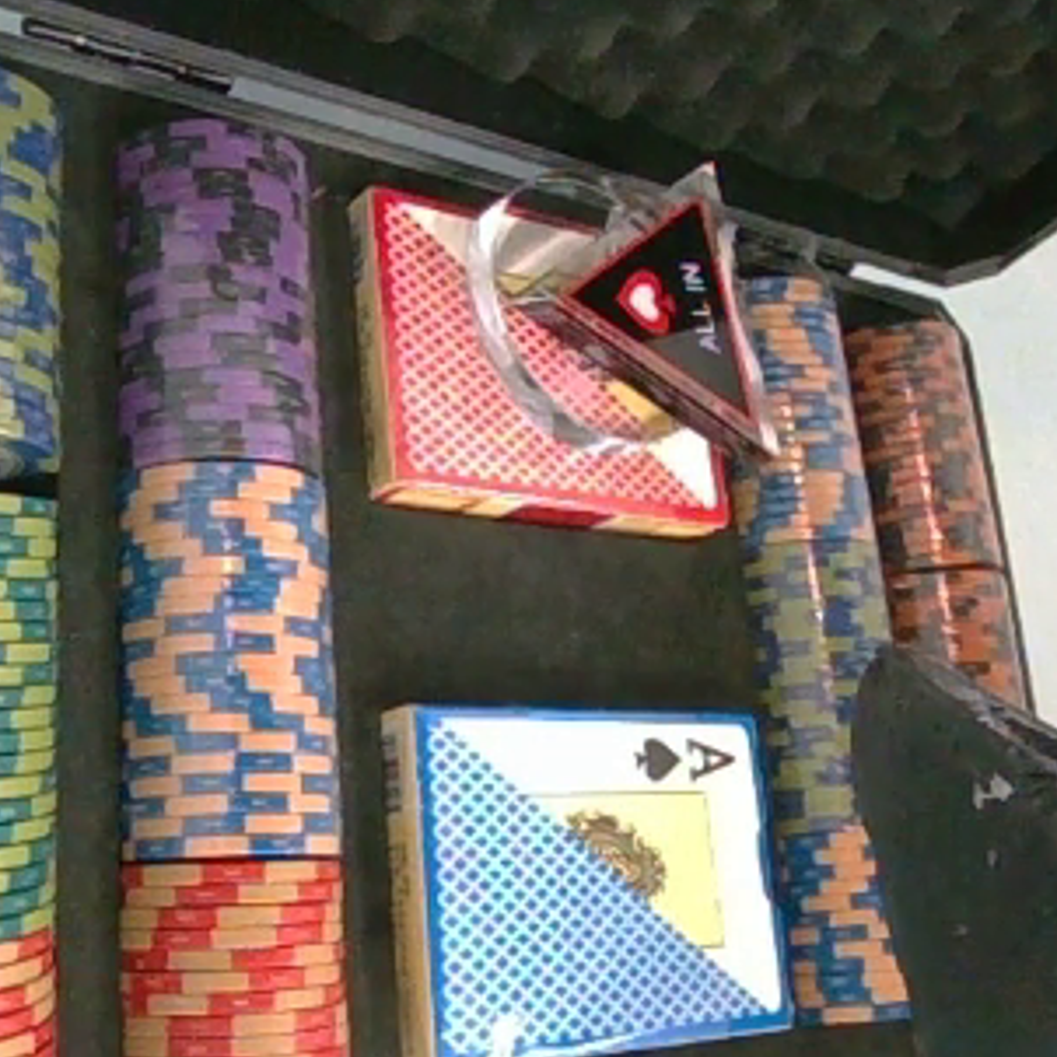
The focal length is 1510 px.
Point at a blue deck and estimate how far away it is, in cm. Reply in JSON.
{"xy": [586, 883], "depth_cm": 28.8}
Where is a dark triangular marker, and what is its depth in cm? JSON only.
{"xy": [673, 309], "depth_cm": 32.6}
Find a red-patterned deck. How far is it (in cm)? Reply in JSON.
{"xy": [474, 376], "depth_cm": 30.9}
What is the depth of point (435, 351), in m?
0.305
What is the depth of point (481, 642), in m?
0.300
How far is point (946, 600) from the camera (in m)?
0.377
